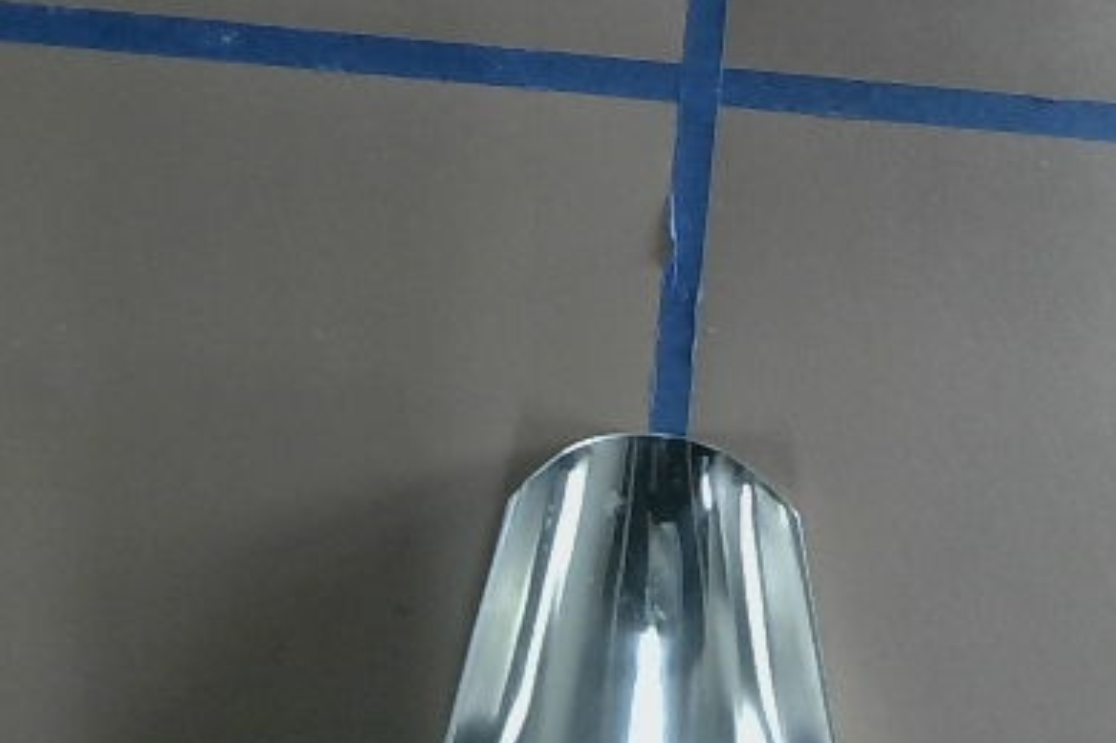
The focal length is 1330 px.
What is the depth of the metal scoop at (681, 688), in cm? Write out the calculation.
Physical size ≈ 8.7 cm
Edges: (460, 688), (821, 688)
Size in the image = 821 - 460 = 361 px
Distance from the camera = focal length · physical size / size in the image = 1330 · 8.7 / 361 = 32.1 cm
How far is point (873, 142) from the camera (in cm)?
33.9
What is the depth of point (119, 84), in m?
0.329
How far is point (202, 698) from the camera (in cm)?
33.1
